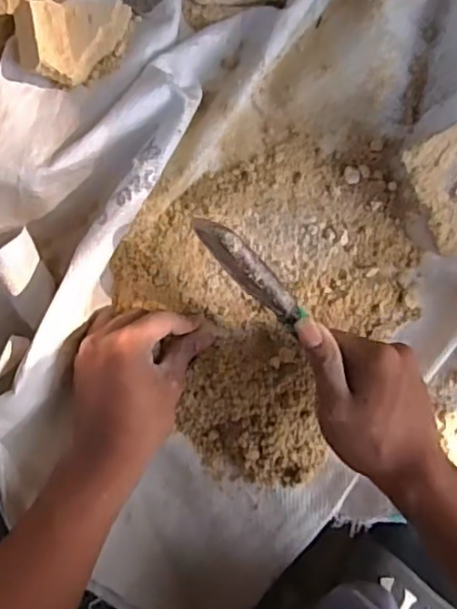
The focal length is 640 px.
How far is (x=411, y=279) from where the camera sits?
1.751 ft

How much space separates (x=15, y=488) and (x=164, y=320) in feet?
0.51

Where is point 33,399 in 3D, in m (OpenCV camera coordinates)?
(-0.137, 0.067, 0.441)

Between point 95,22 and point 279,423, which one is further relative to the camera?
point 279,423

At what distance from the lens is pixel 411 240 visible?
1.733ft

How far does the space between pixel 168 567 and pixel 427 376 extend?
10.51 inches

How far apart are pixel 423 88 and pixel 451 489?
30.4 cm

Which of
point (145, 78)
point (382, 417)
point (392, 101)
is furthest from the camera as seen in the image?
point (392, 101)

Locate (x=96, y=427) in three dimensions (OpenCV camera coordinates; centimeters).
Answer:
(-9.0, 8.3, 42.7)

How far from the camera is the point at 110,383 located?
0.43m

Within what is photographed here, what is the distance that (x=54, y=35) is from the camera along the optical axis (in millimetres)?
443

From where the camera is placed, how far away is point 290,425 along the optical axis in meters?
0.52

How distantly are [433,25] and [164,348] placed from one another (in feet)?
1.08

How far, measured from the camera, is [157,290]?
0.50 meters

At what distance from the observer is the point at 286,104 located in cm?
50.8

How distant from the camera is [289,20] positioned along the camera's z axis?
0.48 meters

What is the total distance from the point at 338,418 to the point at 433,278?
176 millimetres

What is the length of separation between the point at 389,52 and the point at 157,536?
43.0 centimetres

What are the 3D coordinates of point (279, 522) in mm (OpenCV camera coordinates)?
(41, 178, 522)

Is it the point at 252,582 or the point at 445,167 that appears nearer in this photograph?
the point at 445,167

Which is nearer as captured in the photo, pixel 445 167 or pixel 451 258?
pixel 445 167

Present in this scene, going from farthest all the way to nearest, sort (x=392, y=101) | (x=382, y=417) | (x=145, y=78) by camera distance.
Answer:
(x=392, y=101)
(x=145, y=78)
(x=382, y=417)

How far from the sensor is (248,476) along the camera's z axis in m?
0.52
